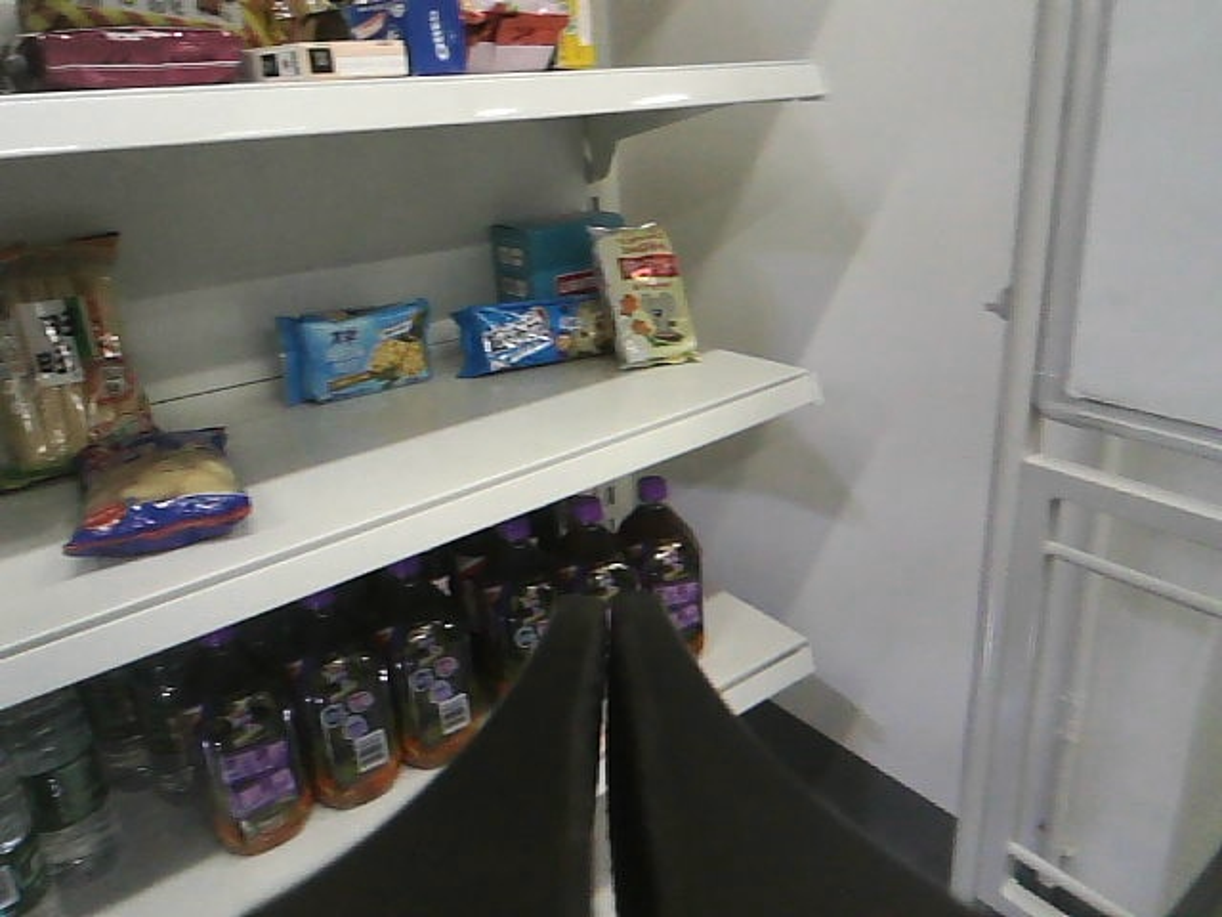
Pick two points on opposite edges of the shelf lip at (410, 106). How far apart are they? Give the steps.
Real size ≈ 3.2 cm
Edges: (409, 77), (412, 127)
Size in pixels = √((412 - 409)² + (127 - 77)²) = 50 px
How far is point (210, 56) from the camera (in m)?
0.622
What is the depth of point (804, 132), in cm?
113.3
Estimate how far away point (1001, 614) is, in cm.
68.2
